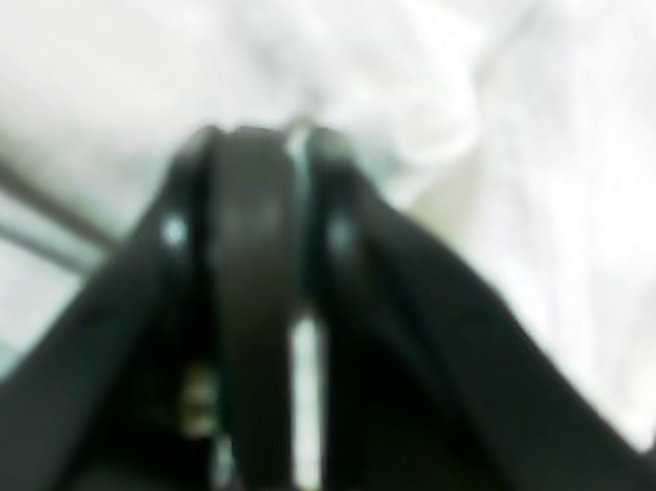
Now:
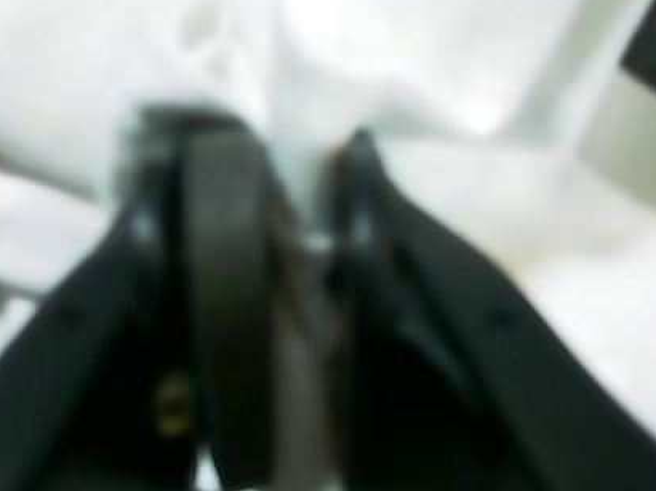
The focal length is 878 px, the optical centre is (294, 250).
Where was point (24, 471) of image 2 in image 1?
on the gripper
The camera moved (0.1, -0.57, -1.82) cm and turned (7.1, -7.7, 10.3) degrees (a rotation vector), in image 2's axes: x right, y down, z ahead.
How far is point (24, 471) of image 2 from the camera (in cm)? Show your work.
In image 1: it moves with the camera, so can't triangulate
Depth ≈ 6.6 cm
